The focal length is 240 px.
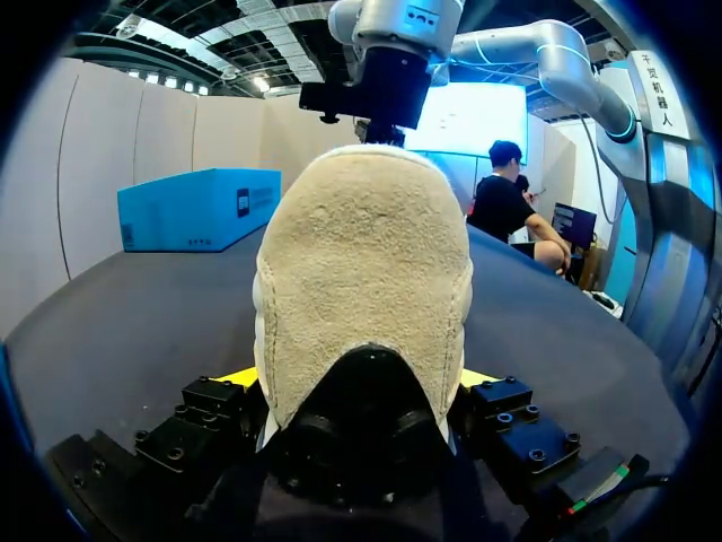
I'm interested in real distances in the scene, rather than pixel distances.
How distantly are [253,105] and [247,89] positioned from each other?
2.105 metres

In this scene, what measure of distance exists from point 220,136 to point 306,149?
98.2cm

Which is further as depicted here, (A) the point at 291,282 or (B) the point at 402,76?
(B) the point at 402,76

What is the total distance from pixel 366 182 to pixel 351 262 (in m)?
0.023

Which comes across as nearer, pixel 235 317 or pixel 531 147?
pixel 235 317

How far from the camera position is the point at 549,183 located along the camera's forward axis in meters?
1.788

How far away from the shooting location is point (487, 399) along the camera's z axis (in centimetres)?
6.4

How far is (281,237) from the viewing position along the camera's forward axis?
0.216 feet

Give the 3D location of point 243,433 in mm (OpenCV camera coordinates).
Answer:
(-41, 55, 63)

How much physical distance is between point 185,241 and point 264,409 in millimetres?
390

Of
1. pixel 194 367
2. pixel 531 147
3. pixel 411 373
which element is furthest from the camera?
pixel 531 147

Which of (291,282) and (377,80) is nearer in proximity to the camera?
(291,282)

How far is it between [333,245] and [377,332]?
26 millimetres

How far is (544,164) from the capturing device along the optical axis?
1.733 meters

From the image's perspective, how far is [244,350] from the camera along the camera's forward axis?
0.508ft

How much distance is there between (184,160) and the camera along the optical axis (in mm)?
1690

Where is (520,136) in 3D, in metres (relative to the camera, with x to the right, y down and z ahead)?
(1.194, -1.038, 1.233)

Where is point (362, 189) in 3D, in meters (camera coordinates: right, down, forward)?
(0.001, -0.024, 0.062)

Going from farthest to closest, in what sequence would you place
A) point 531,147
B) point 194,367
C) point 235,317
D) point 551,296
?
point 531,147, point 551,296, point 235,317, point 194,367

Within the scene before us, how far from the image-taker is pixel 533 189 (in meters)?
1.841

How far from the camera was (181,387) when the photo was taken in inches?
4.30

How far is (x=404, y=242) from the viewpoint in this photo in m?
0.065

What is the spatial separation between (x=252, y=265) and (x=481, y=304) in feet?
0.971
